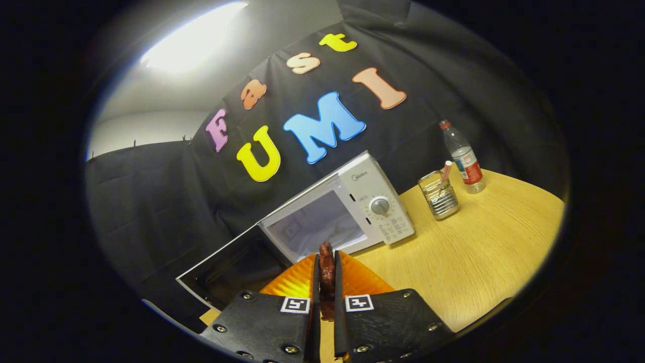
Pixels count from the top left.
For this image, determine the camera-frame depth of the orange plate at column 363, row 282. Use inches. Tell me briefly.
3.4 inches.

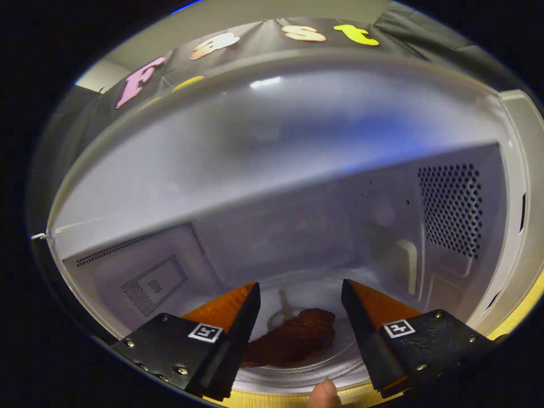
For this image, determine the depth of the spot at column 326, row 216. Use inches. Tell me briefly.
11.2 inches.

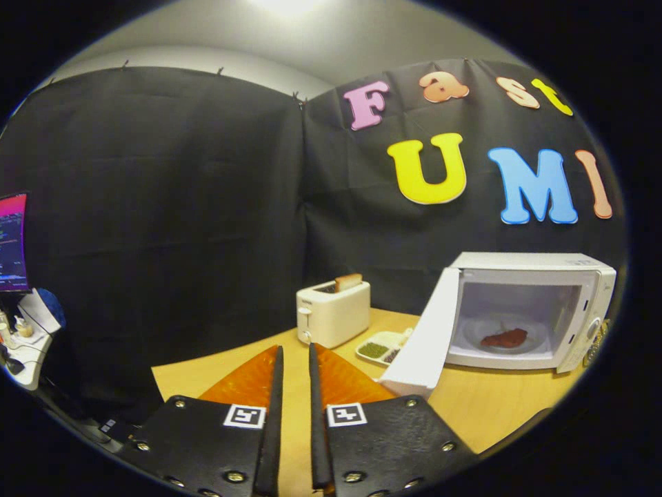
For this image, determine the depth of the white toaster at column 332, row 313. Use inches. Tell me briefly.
20.2 inches.

